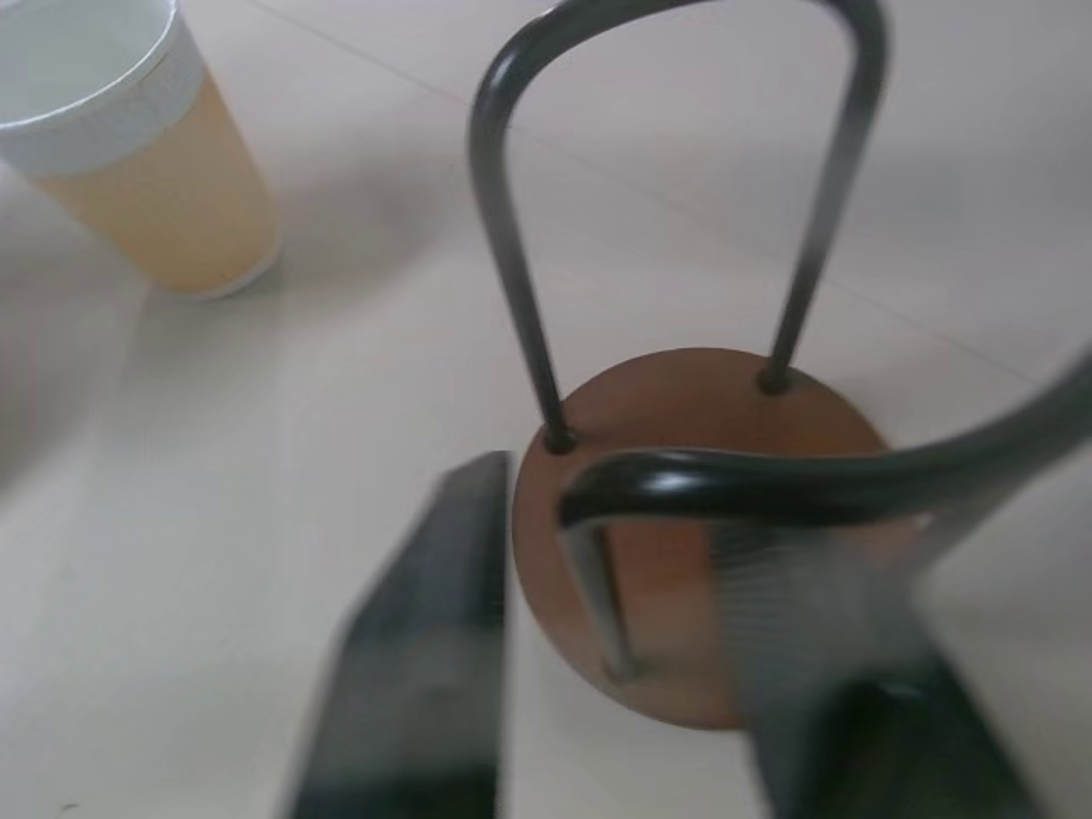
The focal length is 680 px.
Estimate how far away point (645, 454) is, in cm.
6.5
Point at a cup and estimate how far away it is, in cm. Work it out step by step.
Pixel: (115, 120)
Endpoints: (36, 184), (221, 96)
Span in pixels = sqrt((221 - 36)**2 + (184 - 96)**2) = 205 px
Real span ~ 6.1 cm
Distance = focal length * real span / span in pixels = 680 * 6.1 / 205 = 20.2 cm
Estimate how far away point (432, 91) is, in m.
0.299
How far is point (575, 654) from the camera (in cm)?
16.6
